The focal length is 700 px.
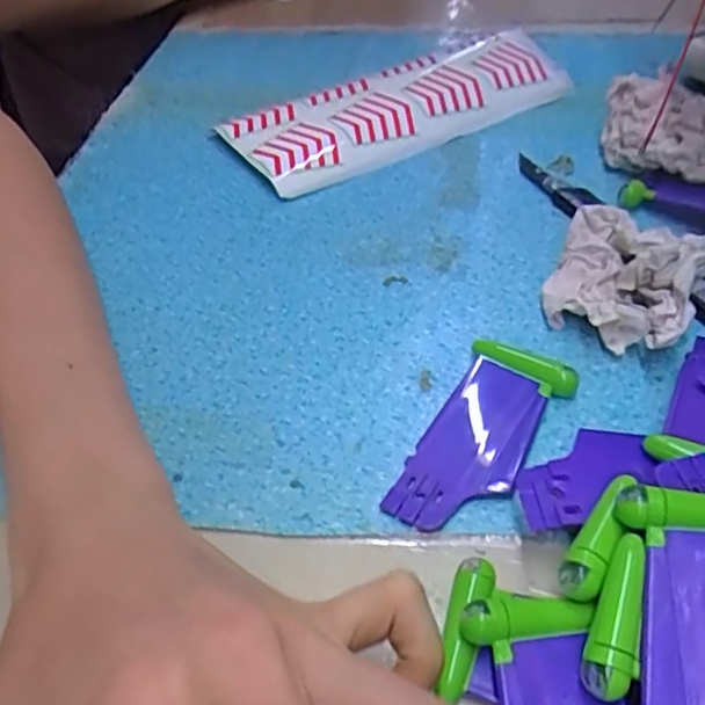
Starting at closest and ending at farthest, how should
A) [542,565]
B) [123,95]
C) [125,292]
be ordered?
1. [542,565]
2. [125,292]
3. [123,95]

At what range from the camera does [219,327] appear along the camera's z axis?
313mm

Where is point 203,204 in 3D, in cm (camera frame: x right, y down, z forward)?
(-8.1, -8.1, 38.0)

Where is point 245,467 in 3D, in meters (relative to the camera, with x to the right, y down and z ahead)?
(-0.040, 0.043, 0.261)

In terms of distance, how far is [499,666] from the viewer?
0.195 meters

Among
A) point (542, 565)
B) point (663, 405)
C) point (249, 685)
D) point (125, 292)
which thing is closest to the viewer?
point (249, 685)

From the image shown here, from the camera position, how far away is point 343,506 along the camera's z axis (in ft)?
0.811

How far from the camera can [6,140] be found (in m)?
0.327

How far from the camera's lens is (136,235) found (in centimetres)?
36.1

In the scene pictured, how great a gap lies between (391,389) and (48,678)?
0.162 m

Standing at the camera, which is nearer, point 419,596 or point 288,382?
point 419,596

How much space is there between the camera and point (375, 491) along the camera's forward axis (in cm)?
25.1

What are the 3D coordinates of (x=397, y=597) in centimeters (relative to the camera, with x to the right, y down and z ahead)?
(1.2, 6.5, 18.5)

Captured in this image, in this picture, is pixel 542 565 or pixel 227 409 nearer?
pixel 542 565

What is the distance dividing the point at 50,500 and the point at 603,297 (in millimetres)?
224

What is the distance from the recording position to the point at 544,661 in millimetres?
195

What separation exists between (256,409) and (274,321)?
0.167 feet

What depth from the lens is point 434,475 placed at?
0.253m

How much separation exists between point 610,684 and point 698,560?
42mm

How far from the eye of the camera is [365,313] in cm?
31.6

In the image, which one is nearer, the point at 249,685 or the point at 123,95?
the point at 249,685

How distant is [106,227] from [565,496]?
272mm

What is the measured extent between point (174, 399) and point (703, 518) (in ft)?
0.643
